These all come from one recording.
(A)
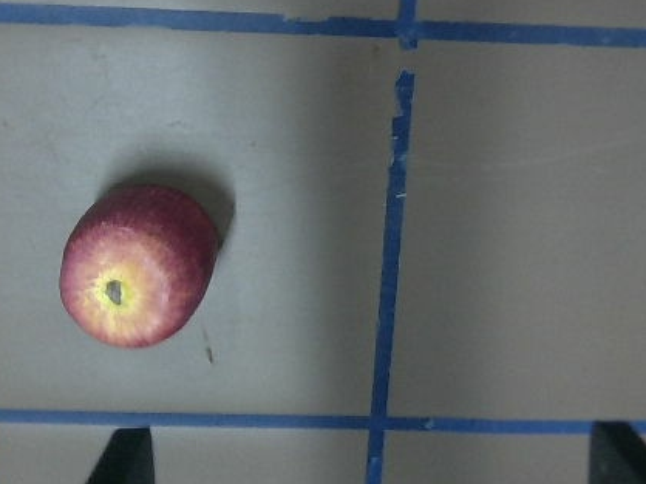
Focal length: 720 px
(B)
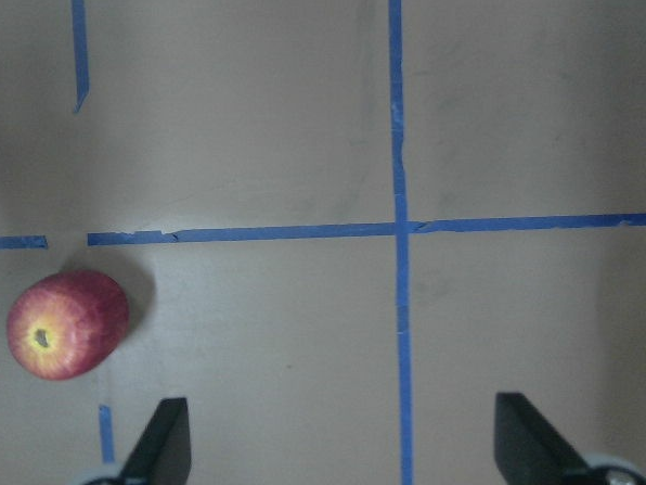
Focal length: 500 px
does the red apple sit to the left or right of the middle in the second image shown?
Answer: left
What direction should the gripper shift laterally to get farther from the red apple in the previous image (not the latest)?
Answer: right
